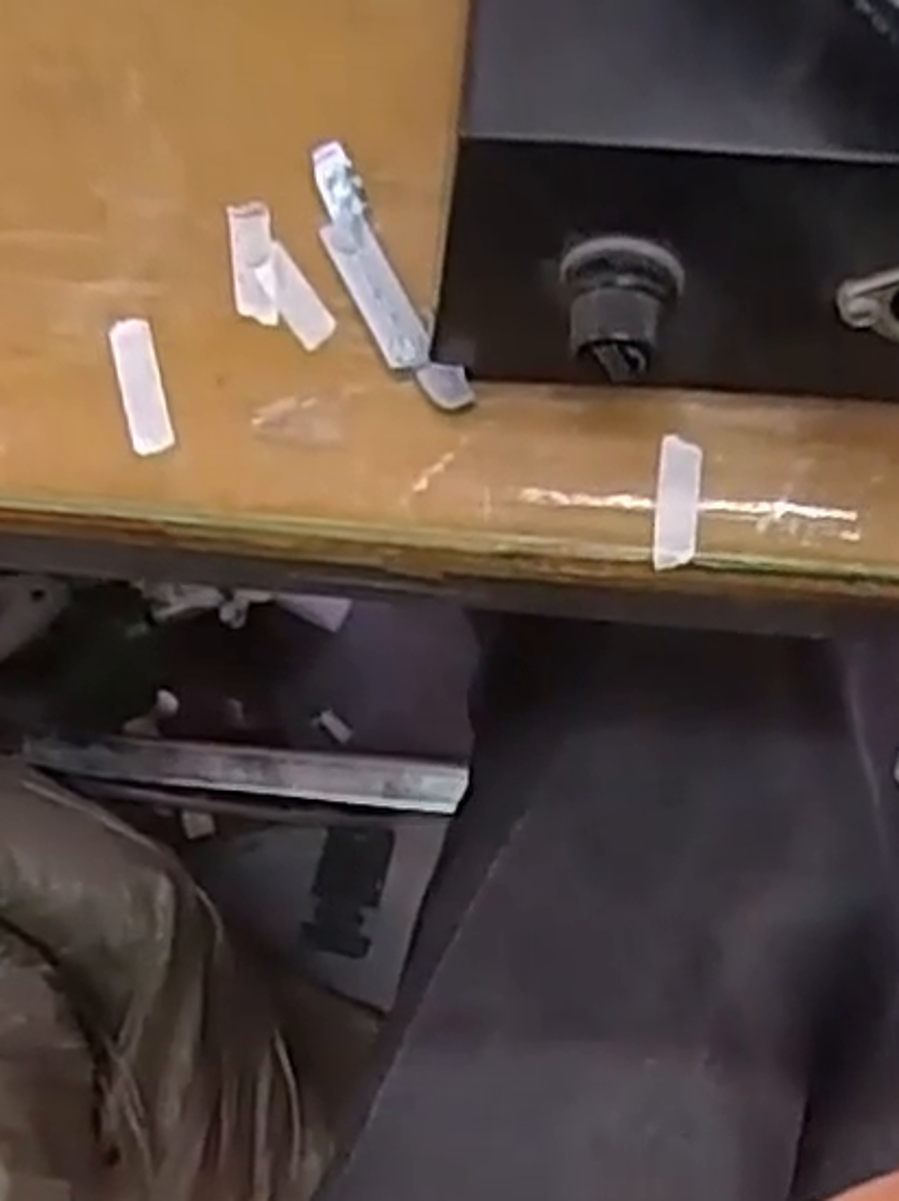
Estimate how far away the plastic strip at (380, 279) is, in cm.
21.1
